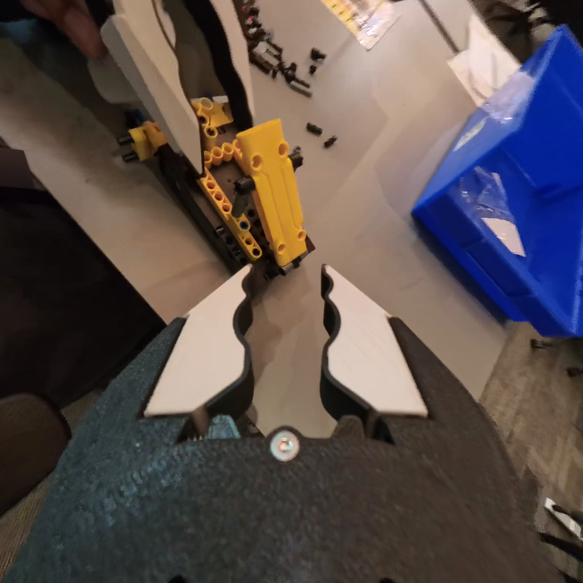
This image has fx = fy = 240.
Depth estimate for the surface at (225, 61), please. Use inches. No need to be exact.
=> Approx. 6 in
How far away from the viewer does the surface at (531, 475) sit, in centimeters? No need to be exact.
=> Approx. 128 cm
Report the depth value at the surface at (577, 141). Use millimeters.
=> Approx. 338 mm
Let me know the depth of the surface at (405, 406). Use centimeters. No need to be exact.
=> Approx. 6 cm
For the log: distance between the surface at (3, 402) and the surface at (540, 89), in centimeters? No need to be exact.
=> Approx. 67 cm
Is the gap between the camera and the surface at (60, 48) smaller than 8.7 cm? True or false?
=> False
